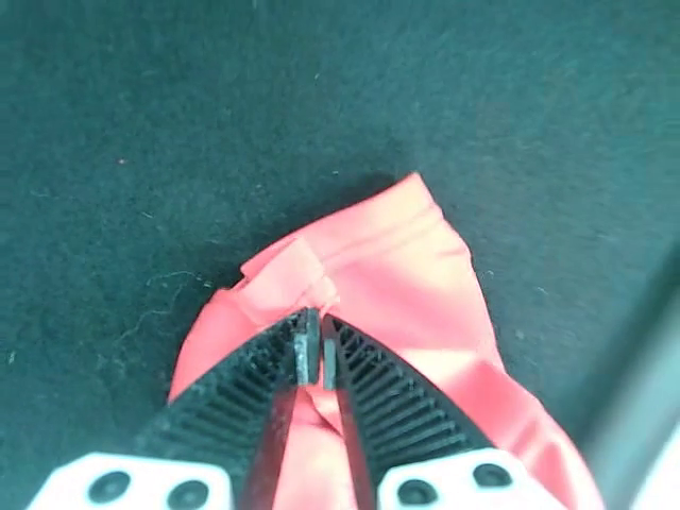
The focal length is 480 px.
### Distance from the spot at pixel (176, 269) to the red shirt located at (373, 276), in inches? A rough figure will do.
~3 in

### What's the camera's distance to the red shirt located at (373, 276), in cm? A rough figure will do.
~14 cm

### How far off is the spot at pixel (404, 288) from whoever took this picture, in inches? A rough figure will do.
~6 in

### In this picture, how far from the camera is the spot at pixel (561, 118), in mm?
~155 mm

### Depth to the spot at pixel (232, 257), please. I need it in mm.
~162 mm

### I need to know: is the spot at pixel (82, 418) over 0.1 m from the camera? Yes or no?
yes

